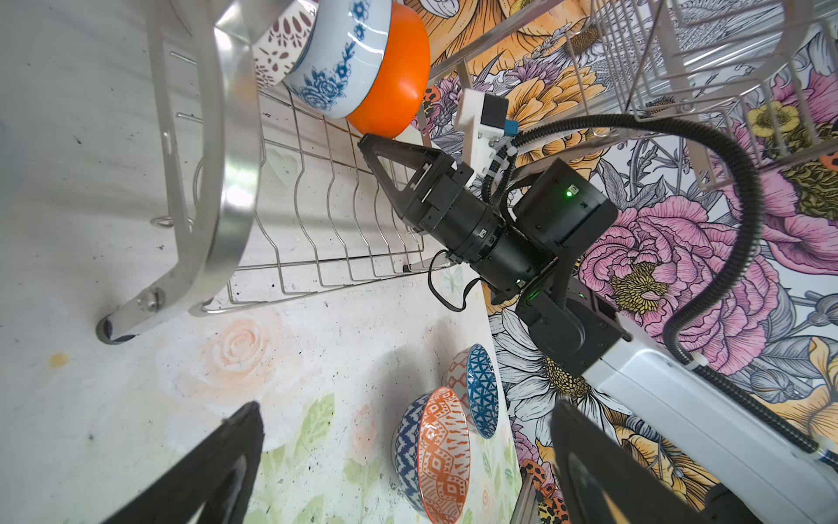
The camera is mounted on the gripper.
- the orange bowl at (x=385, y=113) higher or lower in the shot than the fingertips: Higher.
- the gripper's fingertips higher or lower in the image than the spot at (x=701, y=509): Higher.
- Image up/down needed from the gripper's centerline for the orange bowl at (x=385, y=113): Up.
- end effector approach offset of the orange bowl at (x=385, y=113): 7.9 inches.
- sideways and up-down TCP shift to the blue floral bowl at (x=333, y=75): 1.9 inches to the left; 3.9 inches up.
